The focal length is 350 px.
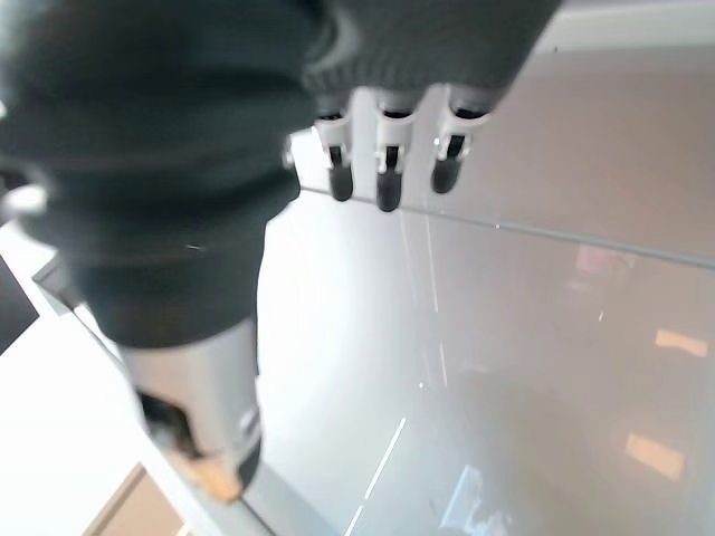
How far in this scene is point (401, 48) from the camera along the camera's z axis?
0.200 ft

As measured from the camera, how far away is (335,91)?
0.068 meters

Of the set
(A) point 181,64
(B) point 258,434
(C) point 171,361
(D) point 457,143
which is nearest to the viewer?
(A) point 181,64

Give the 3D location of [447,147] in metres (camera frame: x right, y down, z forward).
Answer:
(0.047, -0.060, 0.154)

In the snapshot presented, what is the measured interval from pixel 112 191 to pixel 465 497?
0.254 m

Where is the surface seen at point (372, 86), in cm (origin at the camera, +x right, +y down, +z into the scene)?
(0.6, -3.9, 7.0)

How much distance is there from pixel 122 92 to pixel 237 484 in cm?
9.1

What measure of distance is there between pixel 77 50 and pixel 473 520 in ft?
0.877

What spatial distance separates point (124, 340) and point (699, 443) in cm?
27.5

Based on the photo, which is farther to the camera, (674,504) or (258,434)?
(674,504)

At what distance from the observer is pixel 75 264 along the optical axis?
5.5 centimetres

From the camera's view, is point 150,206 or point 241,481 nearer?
point 150,206

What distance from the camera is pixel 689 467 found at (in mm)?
184

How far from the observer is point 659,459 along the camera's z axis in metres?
0.190

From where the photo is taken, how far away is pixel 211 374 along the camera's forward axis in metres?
0.072

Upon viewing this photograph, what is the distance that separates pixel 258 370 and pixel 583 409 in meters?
0.225

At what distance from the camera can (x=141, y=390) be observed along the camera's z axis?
7.3 cm

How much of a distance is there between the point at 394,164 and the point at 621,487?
8.38 inches

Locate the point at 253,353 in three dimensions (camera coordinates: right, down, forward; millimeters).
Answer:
(-20, 15, 78)

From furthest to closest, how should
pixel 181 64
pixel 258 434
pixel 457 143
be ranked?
1. pixel 457 143
2. pixel 258 434
3. pixel 181 64

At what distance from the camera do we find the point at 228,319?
6.8cm

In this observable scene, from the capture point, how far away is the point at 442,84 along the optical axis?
0.239 ft

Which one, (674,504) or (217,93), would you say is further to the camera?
(674,504)
